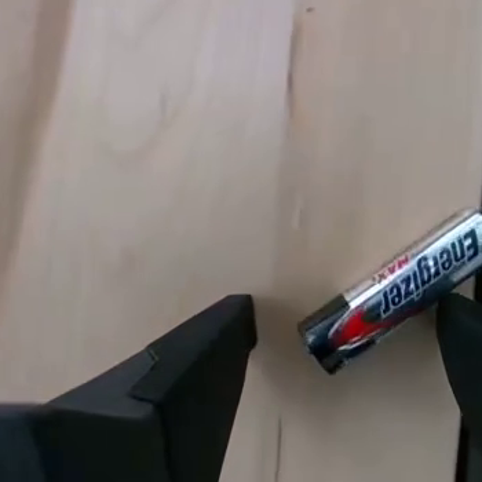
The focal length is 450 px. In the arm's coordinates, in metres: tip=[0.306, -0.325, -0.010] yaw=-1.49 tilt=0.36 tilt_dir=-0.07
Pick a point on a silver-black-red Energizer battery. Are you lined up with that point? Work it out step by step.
Silver-black-red Energizer battery: at (401, 289)
Spot straight below the gripper: (349, 315)
Error right in the image ≈ 0.011 m
Error up in the image ≈ 0.007 m
Image right, in the arm's axes = (cos(yaw), sin(yaw)) = (cos(-1.49), sin(-1.49)) = (0.081, -0.997)
Image up, in the arm's axes = (-sin(yaw), cos(yaw)) = (0.997, 0.081)
Move = error right × image right + error up × image up = 0.011 × (0.081, -0.997) + 0.007 × (0.997, 0.081) = (0.008, -0.010) m
Goal = tip + move = (0.306, -0.325) + (0.008, -0.010) = (0.314, -0.335) m
Length of the move = √(0.008² + (-0.010)²) = 0.013 m
Lined up (within 0.02 m)? 0.013 < 0.02, so yes
